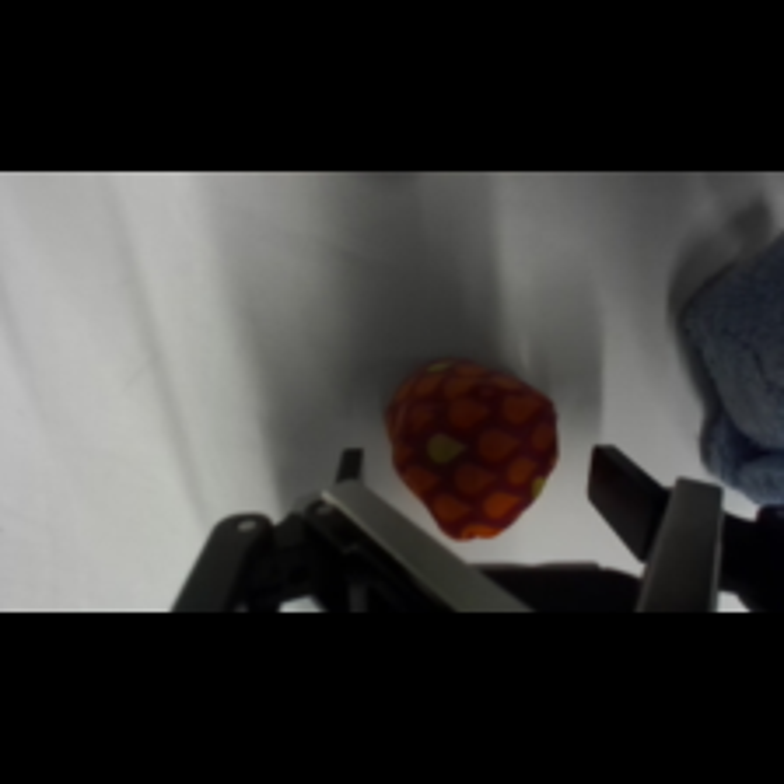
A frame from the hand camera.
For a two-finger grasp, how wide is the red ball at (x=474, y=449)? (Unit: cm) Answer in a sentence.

The true width of the red ball at (x=474, y=449) is 6.8 centimeters.

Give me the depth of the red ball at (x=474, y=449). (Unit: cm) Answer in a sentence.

The camera is separated from the red ball at (x=474, y=449) by 15.6 centimeters.

